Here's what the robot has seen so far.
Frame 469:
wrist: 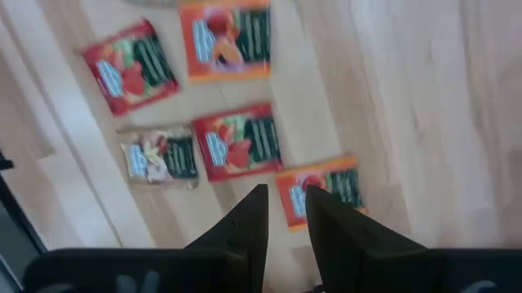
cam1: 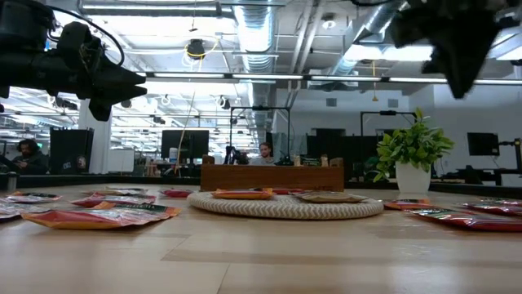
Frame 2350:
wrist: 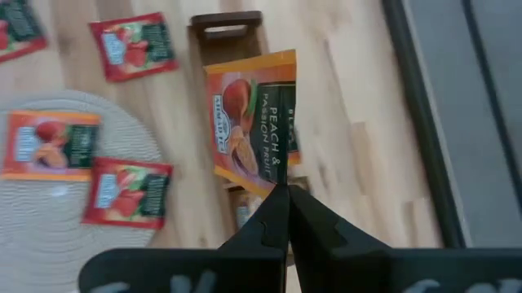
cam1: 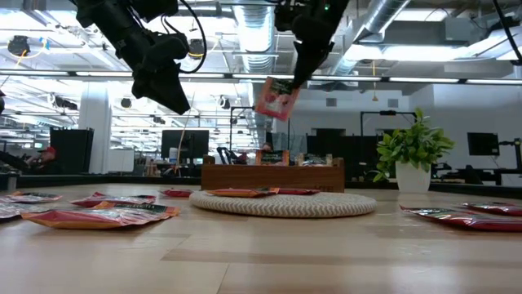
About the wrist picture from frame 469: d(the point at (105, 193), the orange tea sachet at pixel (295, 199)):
20 centimeters
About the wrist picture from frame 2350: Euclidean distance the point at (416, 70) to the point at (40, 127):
44 centimeters
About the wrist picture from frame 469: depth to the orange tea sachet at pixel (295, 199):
26 centimeters
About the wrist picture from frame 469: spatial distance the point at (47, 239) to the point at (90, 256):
37 centimeters
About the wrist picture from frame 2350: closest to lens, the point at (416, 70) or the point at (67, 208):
the point at (67, 208)
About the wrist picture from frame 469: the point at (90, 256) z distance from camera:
4 centimeters
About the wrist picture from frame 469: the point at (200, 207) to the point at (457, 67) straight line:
26 centimeters
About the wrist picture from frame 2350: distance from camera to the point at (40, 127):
25 centimeters
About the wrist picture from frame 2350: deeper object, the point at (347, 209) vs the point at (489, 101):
the point at (489, 101)
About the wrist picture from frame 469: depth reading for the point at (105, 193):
28 centimeters
